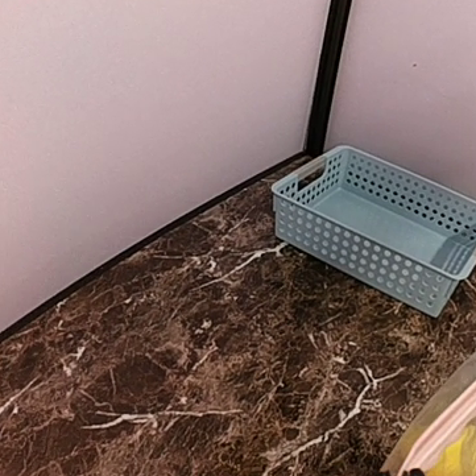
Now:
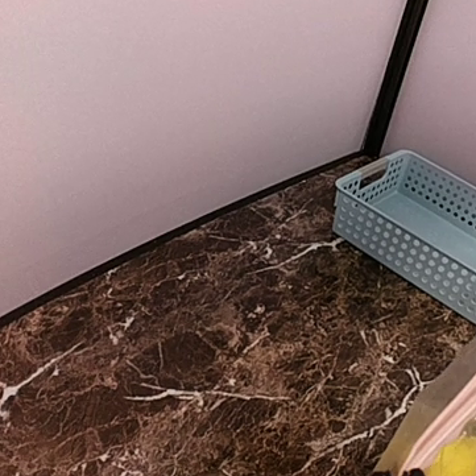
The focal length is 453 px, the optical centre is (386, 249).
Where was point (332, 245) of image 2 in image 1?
[276, 251]
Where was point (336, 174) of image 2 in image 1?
[277, 178]
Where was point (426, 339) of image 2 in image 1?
[377, 335]
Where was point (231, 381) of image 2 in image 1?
[183, 400]
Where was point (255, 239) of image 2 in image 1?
[198, 254]
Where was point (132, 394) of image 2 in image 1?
[89, 424]
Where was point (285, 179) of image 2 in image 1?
[227, 190]
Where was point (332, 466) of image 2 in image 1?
[289, 474]
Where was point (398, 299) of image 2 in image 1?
[346, 298]
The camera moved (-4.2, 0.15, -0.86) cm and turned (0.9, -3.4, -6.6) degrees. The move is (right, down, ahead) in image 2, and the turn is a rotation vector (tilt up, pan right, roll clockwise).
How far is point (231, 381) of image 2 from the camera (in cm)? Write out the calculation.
Match in image 1: (183, 400)
Lens distortion: too large to triangulate
Depth ≈ 43.7 cm
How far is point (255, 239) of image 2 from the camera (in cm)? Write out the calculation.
Match in image 1: (198, 254)
Lens distortion: too large to triangulate
Depth ≈ 61.9 cm
